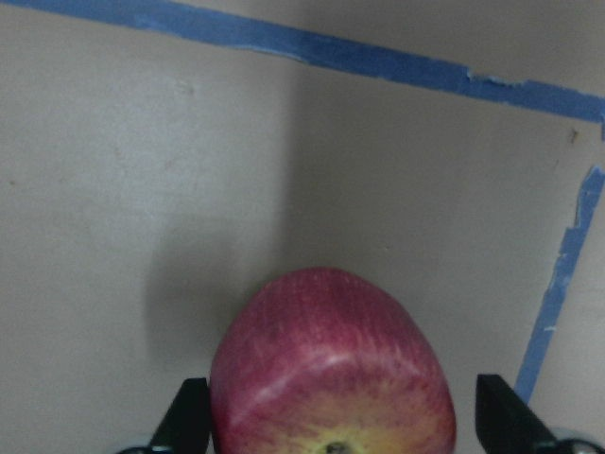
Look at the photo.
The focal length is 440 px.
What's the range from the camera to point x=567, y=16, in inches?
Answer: 6.0
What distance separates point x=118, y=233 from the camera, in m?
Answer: 0.150
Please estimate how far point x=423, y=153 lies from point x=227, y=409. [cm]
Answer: 10.7
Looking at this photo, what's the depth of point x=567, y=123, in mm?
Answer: 164
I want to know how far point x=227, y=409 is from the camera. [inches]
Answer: 4.6
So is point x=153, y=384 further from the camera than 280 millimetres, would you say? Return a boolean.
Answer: False
